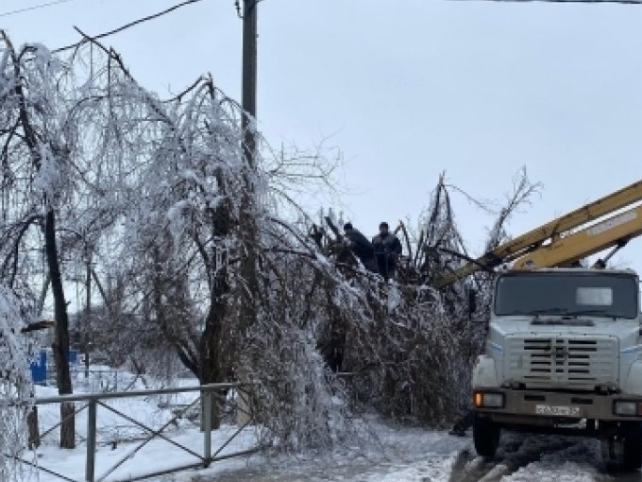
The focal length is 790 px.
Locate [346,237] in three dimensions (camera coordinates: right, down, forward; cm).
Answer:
(46, -5, 1380)

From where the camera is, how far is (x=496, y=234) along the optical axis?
61.6 ft

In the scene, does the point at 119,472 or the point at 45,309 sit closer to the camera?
the point at 119,472

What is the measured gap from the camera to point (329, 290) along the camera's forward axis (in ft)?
39.8

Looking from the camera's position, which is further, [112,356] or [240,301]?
[112,356]

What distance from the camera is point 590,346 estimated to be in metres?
9.76

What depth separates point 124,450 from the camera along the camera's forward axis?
10.3 meters

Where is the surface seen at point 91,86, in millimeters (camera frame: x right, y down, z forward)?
(-3254, -2189, 11826)

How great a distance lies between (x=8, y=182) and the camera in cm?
1183

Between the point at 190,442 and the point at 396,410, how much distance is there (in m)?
4.21

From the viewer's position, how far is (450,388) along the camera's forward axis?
13.7 metres

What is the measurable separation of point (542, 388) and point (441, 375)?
11.9ft

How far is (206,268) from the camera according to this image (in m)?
11.6

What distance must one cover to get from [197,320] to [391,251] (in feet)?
13.3

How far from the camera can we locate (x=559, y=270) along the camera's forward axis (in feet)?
36.5

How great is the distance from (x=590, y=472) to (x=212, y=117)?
7.13 metres

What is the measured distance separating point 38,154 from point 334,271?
4482 millimetres

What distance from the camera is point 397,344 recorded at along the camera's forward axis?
1296 cm

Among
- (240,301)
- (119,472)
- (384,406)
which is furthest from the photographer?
(384,406)

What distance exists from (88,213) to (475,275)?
7701 millimetres

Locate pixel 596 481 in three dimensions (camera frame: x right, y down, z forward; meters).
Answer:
(3.24, 2.83, 8.93)

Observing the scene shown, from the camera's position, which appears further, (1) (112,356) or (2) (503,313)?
(1) (112,356)

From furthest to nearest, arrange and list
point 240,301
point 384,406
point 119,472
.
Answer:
1. point 384,406
2. point 240,301
3. point 119,472
